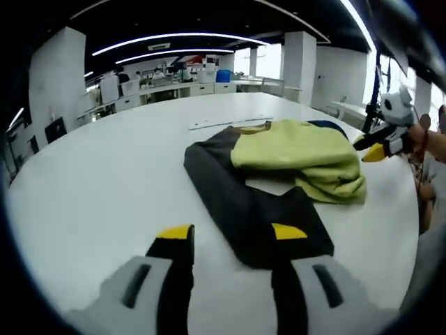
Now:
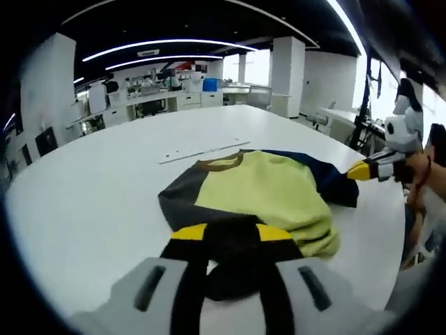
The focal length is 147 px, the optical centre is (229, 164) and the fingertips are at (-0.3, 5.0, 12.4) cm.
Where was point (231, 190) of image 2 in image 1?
[265, 147]
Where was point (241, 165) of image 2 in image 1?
[270, 130]
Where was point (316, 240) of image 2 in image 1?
[348, 181]
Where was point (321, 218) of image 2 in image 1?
[351, 158]
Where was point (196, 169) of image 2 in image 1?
[228, 132]
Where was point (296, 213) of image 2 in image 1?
[330, 154]
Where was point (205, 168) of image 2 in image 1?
[237, 131]
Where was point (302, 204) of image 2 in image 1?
[334, 148]
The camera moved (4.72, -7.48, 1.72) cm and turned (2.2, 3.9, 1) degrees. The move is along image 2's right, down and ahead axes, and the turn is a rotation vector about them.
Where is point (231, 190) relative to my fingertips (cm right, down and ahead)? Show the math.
Same point in image 1: (265, 147)
Lens distortion: small
Without the rotation = (265, 147) rotated by (-2.2, -3.9, -1) degrees = (254, 152)
Disparity in y = 152 - 190 = -38 px
Pixels from centre = 152 - 164 = -12 px
Depth = (focal length * move down - pixels from centre * move ahead) / disparity = (147 * (-7.48) - (-12) * 1.72) / (-38) = (-1099.56 - (-20.64)) / (-38) = -1078.92 / (-38) = 28.4 cm
Right of the camera = (x - centre x) * depth / focal length = (231 - 229) * 28.4 / 147 = 0.4 cm
Down from the camera = (y - centre y) * depth / focal length = (190 - 164) * 28.4 / 147 = 5.0 cm
Offset = (right, down, depth) - fingertips = (0.4, 5.0, 28.4) - (-0.3, 5.0, 12.4) = (0.7, 0.0, 16.0) cm
Would the fingertips close on that exact spot? no
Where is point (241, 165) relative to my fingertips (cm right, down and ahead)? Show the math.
Same point in image 1: (270, 130)
Lens distortion: too large to triangulate
Depth by eye ≈ 34.6 cm
Right of the camera = (x - centre x) * depth / focal length = (241 - 229) * 34.6 / 147 = 2.8 cm
Down from the camera = (y - centre y) * depth / focal length = (165 - 164) * 34.6 / 147 = 0.2 cm
Offset = (right, down, depth) - fingertips = (2.8, 0.2, 34.6) - (-0.3, 5.0, 12.4) = (3.1, -4.8, 22.2) cm
Would the fingertips close on that exact spot? no
